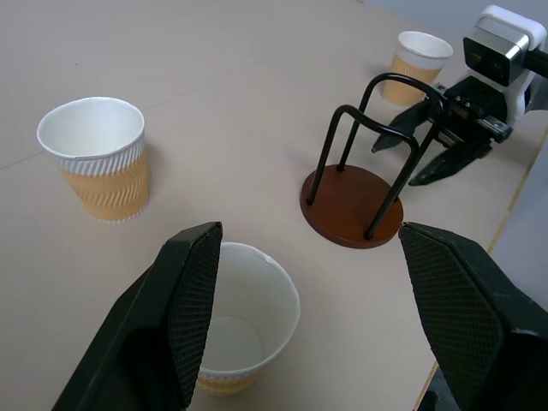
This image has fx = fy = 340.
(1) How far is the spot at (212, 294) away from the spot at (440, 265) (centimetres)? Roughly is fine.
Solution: 6 centimetres
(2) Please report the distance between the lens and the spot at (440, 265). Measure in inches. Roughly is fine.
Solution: 3 inches
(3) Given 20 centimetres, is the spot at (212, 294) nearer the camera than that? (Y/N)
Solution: Y
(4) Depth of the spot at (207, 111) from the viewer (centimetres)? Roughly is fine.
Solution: 39 centimetres
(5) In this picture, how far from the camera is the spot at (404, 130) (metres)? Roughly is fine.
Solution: 0.30 metres
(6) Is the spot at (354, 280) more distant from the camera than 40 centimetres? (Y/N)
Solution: N
